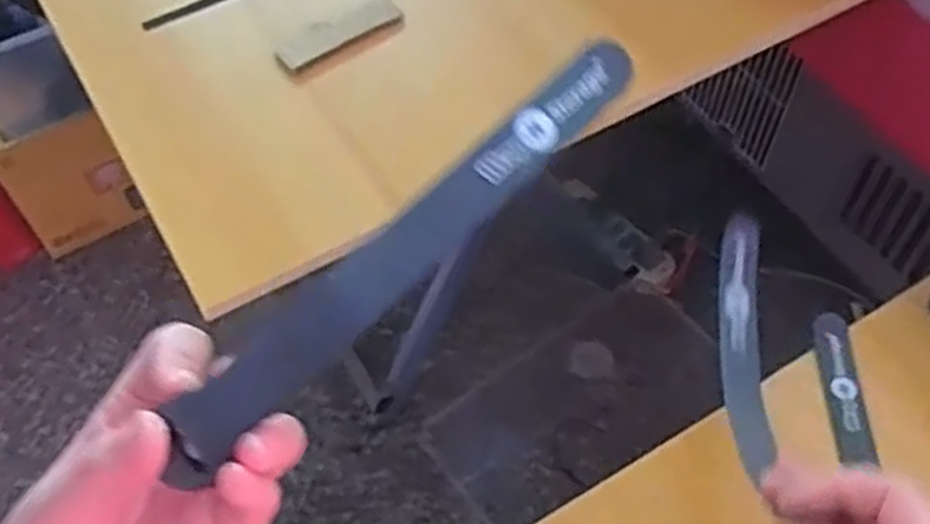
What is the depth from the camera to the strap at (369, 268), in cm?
28.7
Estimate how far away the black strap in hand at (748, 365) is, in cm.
42.7
